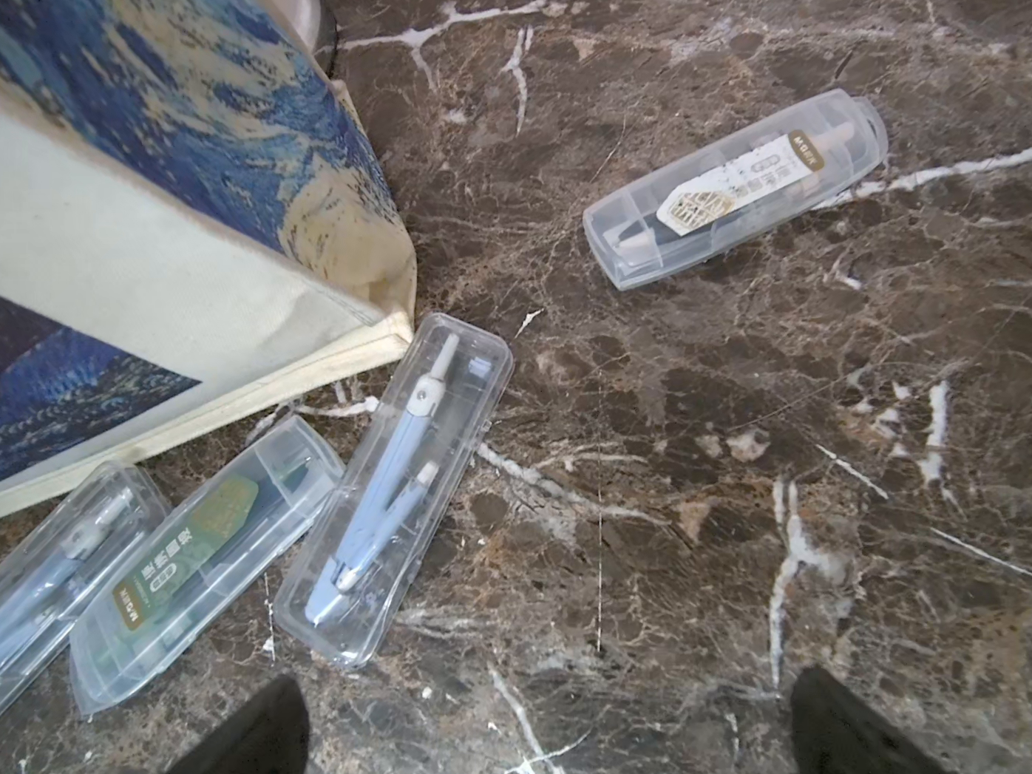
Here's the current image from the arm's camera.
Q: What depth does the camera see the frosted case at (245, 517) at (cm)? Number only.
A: 21.3
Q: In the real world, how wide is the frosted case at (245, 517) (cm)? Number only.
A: 4.3
